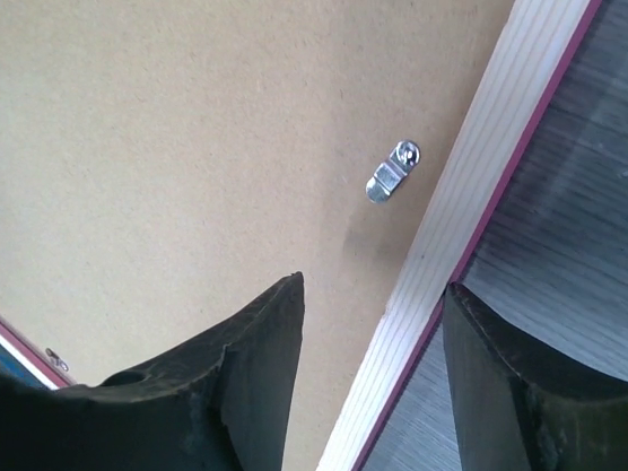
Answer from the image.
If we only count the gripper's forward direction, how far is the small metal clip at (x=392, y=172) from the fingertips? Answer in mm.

around 33 millimetres

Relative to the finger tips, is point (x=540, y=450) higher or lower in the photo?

lower

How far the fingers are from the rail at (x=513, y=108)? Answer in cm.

around 6.6 centimetres

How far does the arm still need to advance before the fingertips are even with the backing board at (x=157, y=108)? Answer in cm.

around 8.4 centimetres

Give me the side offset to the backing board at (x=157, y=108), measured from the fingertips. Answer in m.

left: 0.088 metres

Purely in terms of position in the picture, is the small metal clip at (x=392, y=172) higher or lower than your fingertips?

higher

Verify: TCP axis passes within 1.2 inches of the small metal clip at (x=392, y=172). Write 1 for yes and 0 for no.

1

